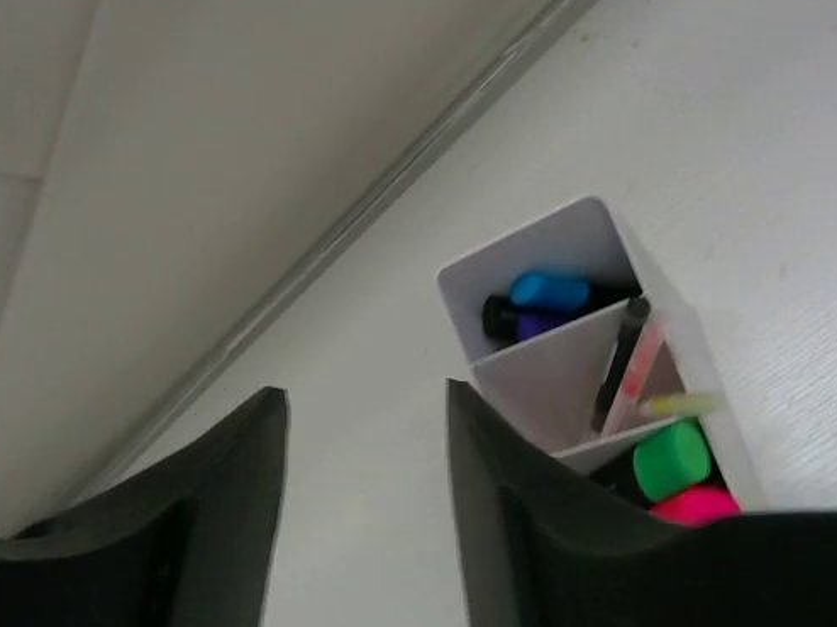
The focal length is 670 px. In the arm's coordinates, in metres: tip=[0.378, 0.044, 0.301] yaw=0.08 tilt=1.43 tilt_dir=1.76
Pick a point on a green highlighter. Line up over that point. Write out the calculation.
Green highlighter: pixel (670, 456)
Spot straight below the gripper: (733, 553)
Error right in the picture ≈ 0.007 m, ignoring height (the point only appears left of the landing spot because of the viewpoint)
Error up in the picture ≈ 0.027 m
Picture right, in the arm's axes = (cos(yaw), sin(yaw)) = (cos(0.08), sin(0.08)) = (0.997, 0.080)
Picture up, in the arm's axes = (-sin(yaw), cos(yaw)) = (-0.080, 0.997)
Move = error right × picture right + error up × picture up = 0.007 × (0.997, 0.080) + 0.027 × (-0.080, 0.997) = (0.005, 0.027) m
New position = tip + move = (0.378, 0.044) + (0.005, 0.027) = (0.383, 0.071) m
Length of the move = √(0.005² + 0.027²) = 0.027 m
Lined up already (within 0.02 m)? 0.027 ≥ 0.02, so no
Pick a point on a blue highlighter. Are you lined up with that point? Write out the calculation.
Blue highlighter: pixel (548, 290)
Spot straight below the gripper: (733, 553)
Error right in the picture ≈ -0.033 m
Error up in the picture ≈ 0.120 m
Picture right, in the arm's axes = (cos(yaw), sin(yaw)) = (cos(0.08), sin(0.08)) = (0.997, 0.080)
Picture up, in the arm's axes = (-sin(yaw), cos(yaw)) = (-0.080, 0.997)
Move = error right × picture right + error up × picture up = -0.033 × (0.997, 0.080) + 0.120 × (-0.080, 0.997) = (-0.043, 0.117) m
New position = tip + move = (0.378, 0.044) + (-0.043, 0.117) = (0.335, 0.161) m
Length of the move = √((-0.043)² + 0.117²) = 0.125 m
Lined up (within 0.02 m)? 0.125 ≥ 0.02, so no
